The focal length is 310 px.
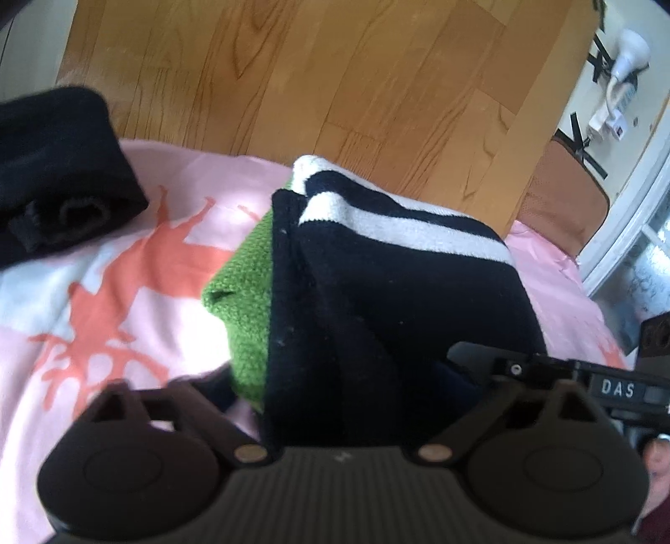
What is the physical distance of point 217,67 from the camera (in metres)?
0.310

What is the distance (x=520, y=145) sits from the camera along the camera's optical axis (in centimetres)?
43.6

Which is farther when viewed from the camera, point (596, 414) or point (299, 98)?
point (299, 98)

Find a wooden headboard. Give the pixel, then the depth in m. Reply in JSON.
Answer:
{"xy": [335, 84], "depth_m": 0.356}

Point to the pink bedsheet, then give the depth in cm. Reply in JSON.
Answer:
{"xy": [126, 293], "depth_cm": 15.6}

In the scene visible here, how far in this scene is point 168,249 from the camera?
0.199m

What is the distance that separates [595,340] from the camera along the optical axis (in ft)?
1.380

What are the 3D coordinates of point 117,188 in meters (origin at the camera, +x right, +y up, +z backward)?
(-0.157, 0.070, -0.169)

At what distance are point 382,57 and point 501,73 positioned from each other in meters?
0.194

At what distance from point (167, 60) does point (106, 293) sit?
0.345m

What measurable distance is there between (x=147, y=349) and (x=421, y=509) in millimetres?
152

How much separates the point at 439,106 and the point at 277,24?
0.843ft

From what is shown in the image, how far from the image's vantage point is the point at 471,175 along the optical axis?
0.470 meters

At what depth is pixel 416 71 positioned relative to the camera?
1.149 ft

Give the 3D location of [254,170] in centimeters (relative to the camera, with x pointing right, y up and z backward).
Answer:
(-11.0, 14.8, -36.1)

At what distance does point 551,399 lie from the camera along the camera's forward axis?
75mm

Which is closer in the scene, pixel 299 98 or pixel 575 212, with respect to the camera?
pixel 299 98

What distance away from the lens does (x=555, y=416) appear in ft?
0.211

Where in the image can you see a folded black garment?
(55, 168)

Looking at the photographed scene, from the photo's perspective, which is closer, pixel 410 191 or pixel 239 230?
pixel 239 230
